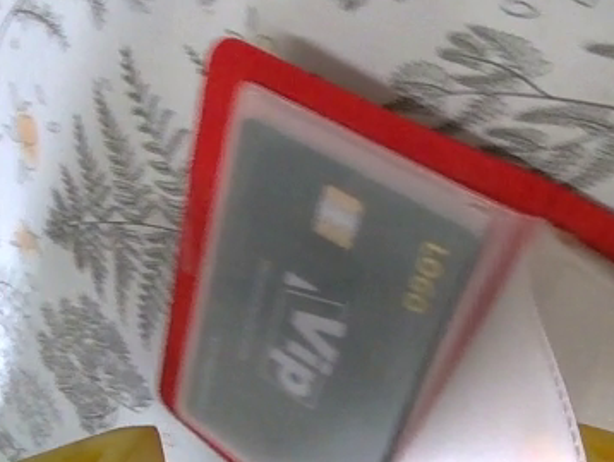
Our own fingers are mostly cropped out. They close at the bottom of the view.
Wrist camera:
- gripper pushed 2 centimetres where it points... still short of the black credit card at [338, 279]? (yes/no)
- yes
